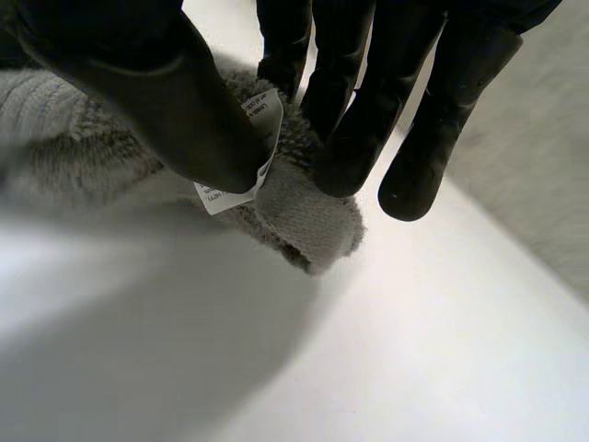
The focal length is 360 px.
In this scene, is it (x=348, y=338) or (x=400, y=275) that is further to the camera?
(x=400, y=275)

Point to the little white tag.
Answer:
(224, 200)

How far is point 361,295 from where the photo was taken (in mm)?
229

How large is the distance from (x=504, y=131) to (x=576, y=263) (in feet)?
0.75

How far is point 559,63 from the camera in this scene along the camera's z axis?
1.665 ft

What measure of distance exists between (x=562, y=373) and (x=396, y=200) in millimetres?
334

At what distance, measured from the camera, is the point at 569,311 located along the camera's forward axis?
475mm

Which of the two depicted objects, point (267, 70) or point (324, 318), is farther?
point (324, 318)

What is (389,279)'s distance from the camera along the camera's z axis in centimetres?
25.8

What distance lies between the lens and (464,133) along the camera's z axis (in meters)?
0.59

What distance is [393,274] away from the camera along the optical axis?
0.870ft

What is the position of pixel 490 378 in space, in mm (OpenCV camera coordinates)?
(138, 111, 249)

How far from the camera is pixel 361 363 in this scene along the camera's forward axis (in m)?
0.19

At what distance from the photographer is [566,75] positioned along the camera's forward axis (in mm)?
506

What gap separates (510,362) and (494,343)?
0.056 ft

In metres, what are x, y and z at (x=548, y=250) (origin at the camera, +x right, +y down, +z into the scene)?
(0.403, 0.052, 0.562)

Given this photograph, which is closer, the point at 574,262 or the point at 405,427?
the point at 405,427

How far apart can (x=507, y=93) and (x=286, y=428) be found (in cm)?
59.0
